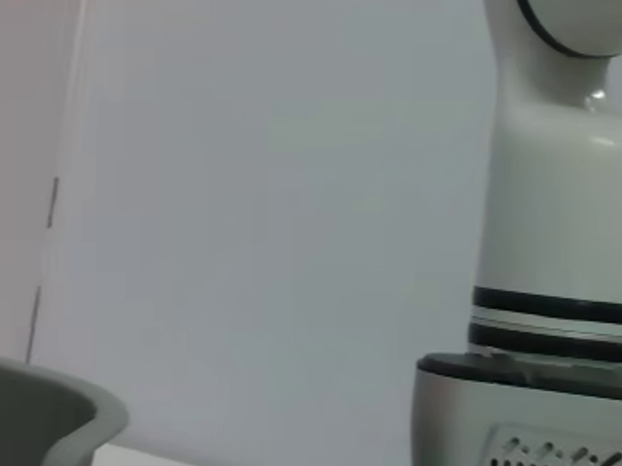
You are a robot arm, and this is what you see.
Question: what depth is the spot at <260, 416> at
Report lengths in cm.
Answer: About 87.7 centimetres

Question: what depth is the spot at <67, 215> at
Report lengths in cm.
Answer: About 91.3 centimetres

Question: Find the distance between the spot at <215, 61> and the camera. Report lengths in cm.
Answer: About 87.6 centimetres

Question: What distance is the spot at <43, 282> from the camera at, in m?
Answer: About 0.924 metres

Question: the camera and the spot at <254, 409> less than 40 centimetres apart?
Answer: No

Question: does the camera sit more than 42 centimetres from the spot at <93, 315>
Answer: Yes

